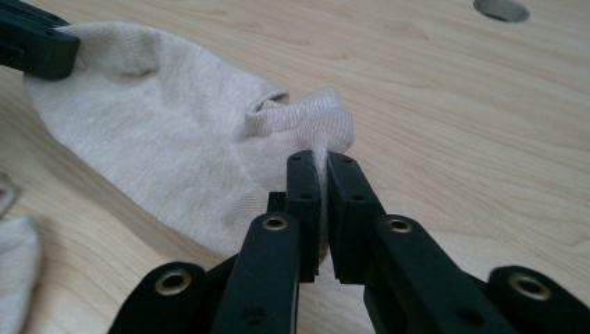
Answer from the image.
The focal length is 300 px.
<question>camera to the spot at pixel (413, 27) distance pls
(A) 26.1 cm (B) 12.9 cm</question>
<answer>A</answer>
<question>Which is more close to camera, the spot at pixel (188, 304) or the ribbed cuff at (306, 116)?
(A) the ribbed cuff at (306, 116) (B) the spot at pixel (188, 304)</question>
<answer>B</answer>
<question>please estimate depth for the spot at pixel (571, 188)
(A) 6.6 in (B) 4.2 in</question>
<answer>A</answer>
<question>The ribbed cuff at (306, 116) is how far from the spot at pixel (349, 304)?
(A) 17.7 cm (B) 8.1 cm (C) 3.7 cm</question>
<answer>B</answer>
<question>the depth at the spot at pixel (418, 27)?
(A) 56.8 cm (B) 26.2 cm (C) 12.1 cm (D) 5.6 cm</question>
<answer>B</answer>
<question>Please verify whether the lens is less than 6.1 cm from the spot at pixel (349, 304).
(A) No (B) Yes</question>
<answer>A</answer>
